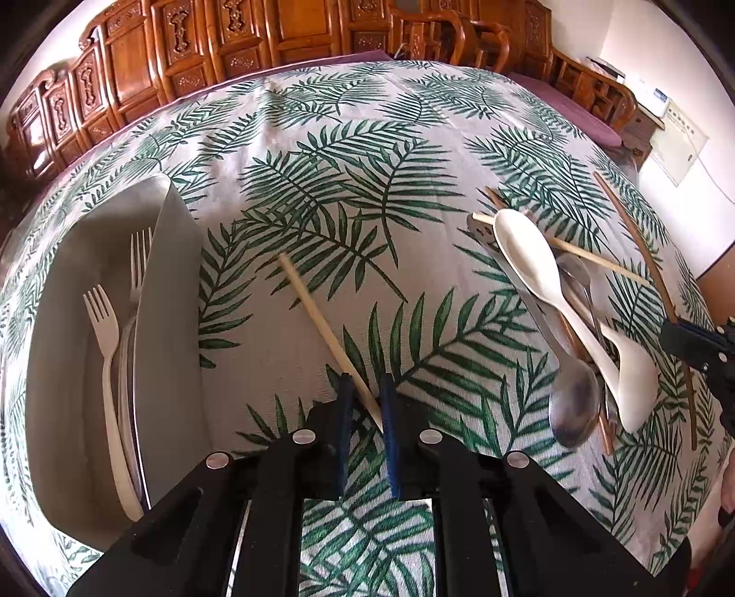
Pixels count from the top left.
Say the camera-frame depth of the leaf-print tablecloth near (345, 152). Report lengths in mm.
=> 212
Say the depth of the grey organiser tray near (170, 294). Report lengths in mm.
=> 115
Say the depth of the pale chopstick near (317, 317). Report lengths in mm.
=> 145
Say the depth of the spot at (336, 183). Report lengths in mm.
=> 193
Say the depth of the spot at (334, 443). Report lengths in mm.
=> 80
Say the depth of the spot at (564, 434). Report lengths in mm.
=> 114
